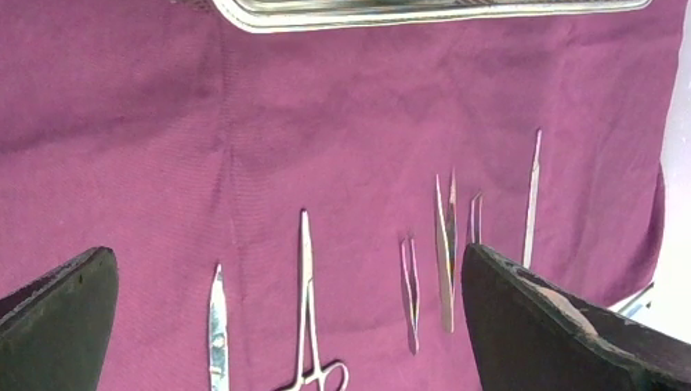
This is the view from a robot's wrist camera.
**Question:** Depth to pixel 398,37, please. Answer in centimetres. Just the number.
**Answer:** 34.8

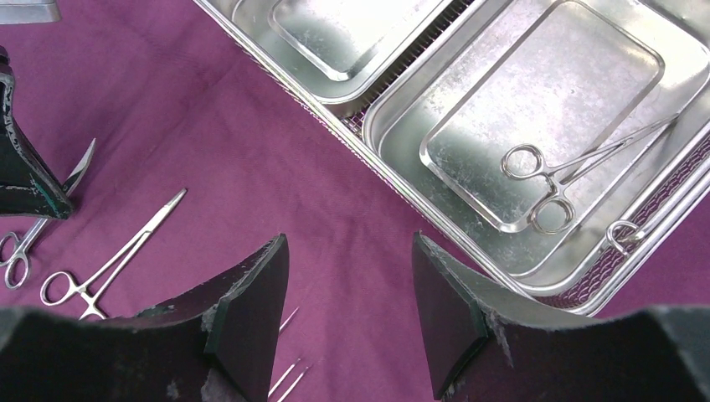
**Question:** Depth to pixel 145,81, please. Answer in centimetres. Just the number.
**Answer:** 30.5

